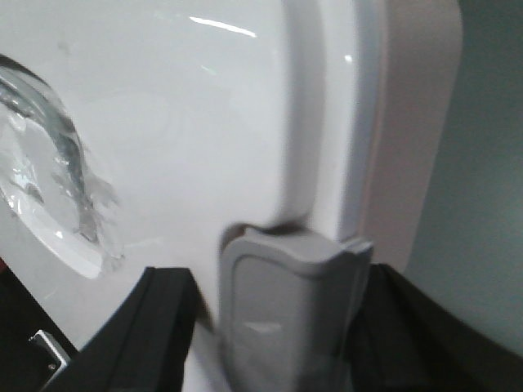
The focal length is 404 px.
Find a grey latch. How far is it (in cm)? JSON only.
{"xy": [286, 314], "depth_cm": 8.7}
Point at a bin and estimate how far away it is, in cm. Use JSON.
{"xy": [180, 122], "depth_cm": 9.4}
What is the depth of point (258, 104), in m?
0.078
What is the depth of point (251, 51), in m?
0.075
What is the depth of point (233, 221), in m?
0.093
